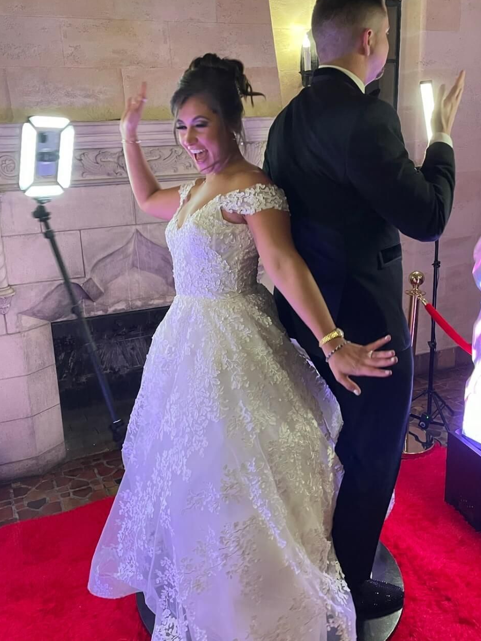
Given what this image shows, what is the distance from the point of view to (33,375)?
312 centimetres

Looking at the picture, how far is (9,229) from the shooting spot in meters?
2.91

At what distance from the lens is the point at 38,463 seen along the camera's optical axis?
3178 millimetres

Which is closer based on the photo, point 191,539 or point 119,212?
point 191,539

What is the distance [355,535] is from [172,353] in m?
0.78

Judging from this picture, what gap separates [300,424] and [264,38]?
8.20ft

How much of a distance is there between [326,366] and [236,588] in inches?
26.0

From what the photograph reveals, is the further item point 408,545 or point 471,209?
point 471,209

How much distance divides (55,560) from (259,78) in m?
2.71

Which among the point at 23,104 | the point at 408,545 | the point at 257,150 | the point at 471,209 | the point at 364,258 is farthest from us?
the point at 471,209

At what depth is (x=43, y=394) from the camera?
10.5ft

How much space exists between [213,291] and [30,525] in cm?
168

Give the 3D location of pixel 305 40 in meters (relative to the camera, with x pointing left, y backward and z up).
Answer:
(-0.40, -3.50, 1.70)

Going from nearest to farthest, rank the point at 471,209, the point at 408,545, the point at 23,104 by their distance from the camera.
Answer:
1. the point at 408,545
2. the point at 23,104
3. the point at 471,209

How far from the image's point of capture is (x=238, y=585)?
5.00ft

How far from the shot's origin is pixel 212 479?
1.56 meters

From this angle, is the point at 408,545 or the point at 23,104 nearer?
the point at 408,545

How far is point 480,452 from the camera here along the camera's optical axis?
2.39 meters

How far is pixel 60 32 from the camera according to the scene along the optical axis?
2.84m

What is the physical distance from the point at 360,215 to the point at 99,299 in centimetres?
209

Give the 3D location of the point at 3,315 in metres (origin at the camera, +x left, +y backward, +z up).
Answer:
(1.25, -2.96, 0.02)

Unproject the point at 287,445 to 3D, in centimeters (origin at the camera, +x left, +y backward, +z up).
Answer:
(-13, -161, -35)

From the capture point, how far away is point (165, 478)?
5.53 ft
